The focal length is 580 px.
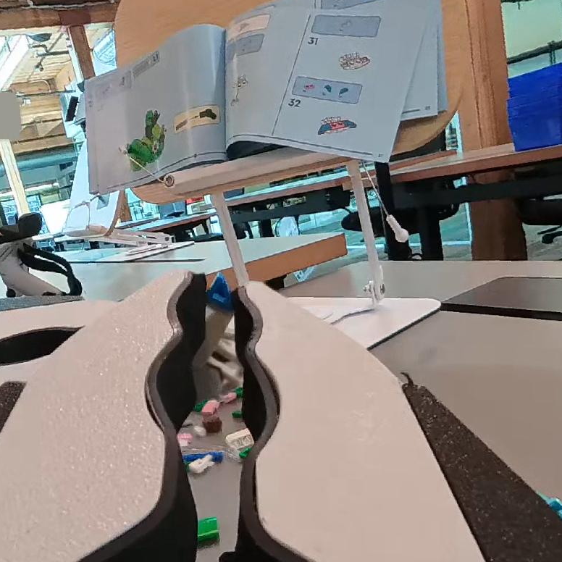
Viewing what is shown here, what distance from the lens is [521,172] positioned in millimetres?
2019

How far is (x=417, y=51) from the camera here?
484 millimetres

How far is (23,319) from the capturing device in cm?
17.4

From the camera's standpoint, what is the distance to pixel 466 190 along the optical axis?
211.6 cm

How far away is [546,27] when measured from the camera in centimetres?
442.0

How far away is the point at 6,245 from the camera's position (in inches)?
27.16

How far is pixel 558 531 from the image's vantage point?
0.239 feet

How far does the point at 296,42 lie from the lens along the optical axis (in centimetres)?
51.0

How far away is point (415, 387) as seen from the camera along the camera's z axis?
9.6 cm
